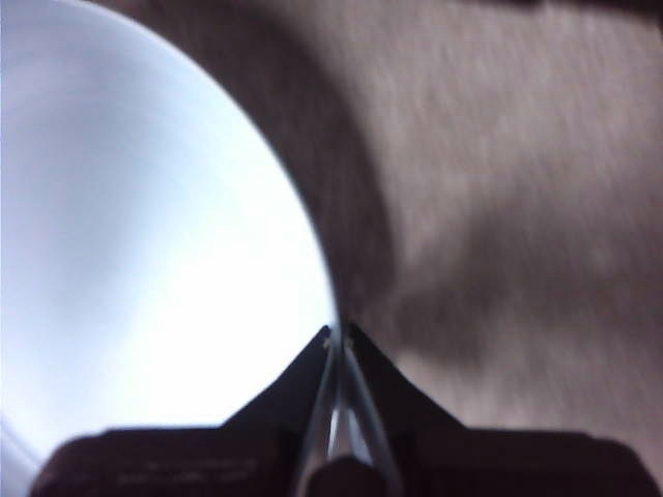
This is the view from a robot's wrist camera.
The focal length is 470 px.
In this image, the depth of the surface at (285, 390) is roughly 9.2 centimetres.
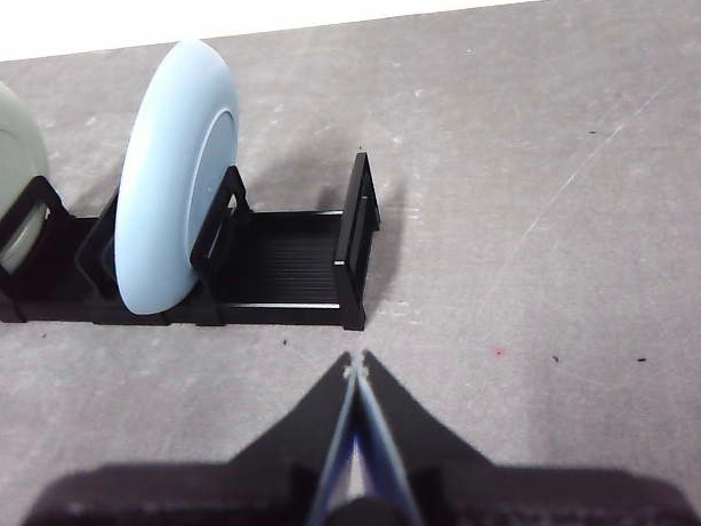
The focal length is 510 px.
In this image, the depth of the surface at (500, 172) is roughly 47.2 centimetres.
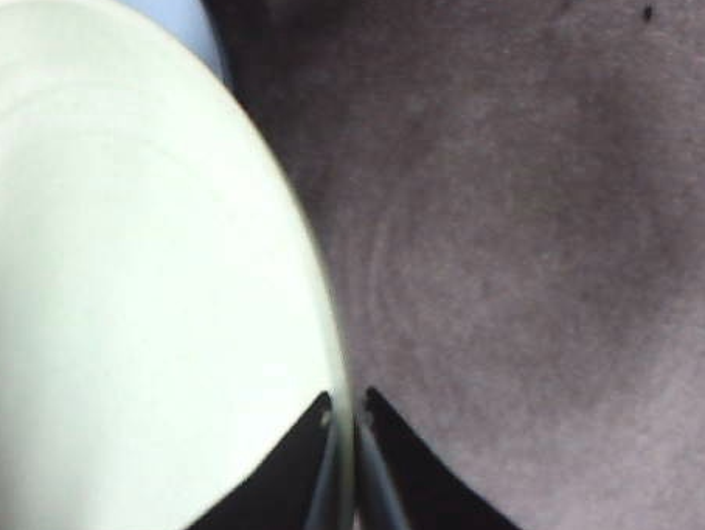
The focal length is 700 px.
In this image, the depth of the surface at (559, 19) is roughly 21.9 centimetres.
